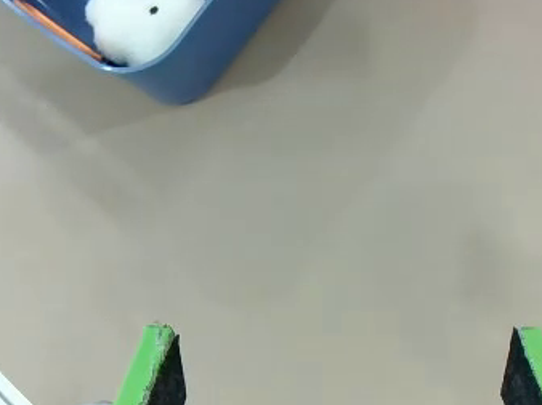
Measured in 3D, the distance from the tubs located at (190, 52) to the spot at (7, 58) is 7.9 in.
The distance of the spot at (56, 277) from the spot at (300, 77) is about 9.0 in.
The range from the camera to the tubs located at (190, 52) is 13.1 in.
For the spot at (178, 88) versus the spot at (12, 66), the deeper object is the spot at (12, 66).
The z-distance from the camera to the spot at (507, 276) is 14.1 in.
